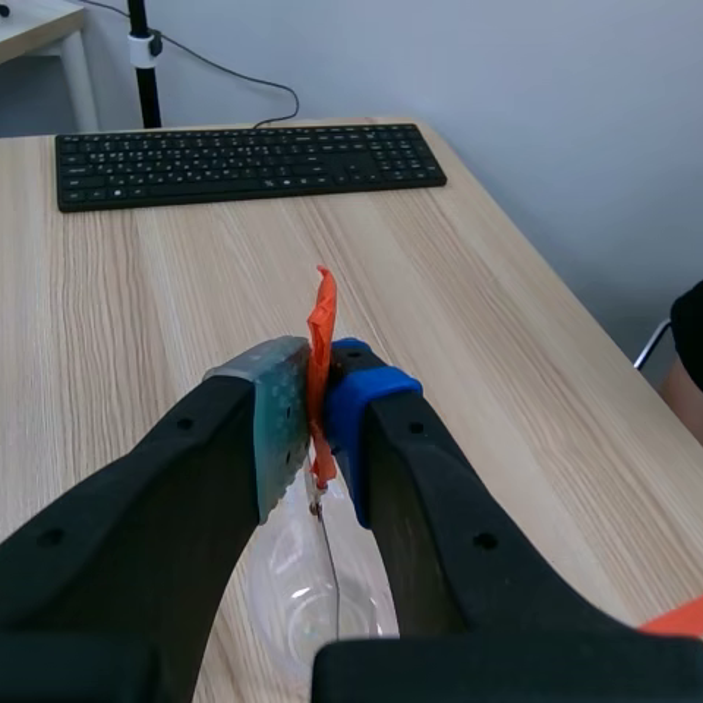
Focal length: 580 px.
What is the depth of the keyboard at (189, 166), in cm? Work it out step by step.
True span ≈ 42.0 cm
Edge pixels: (57, 174), (433, 154)
Apparent span = sqrt((433 - 57)^2 + (174 - 154)^2) = 377 px
Distance from the camera = focal length * true span / apparent span = 580 * 42.0 / 377 = 64.6 cm
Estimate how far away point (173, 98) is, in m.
0.898
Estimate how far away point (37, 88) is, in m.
0.921
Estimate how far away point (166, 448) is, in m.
0.081
